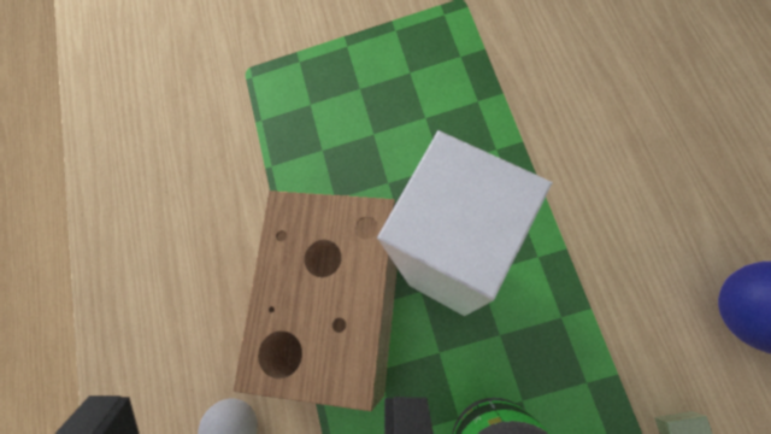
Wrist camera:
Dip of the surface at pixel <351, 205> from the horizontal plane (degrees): 0 deg
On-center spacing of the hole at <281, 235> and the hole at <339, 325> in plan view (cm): 6.9cm
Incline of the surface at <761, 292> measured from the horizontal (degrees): 49 deg
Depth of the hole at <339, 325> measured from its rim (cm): 0.8cm
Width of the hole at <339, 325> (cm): 0.9cm
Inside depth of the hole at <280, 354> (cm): 4.6cm
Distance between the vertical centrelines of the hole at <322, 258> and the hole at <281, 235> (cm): 3.2cm
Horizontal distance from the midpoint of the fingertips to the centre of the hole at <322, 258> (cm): 7.2cm
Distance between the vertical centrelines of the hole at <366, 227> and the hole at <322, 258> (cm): 3.4cm
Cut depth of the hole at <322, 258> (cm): 2.6cm
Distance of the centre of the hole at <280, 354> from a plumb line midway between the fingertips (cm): 4.7cm
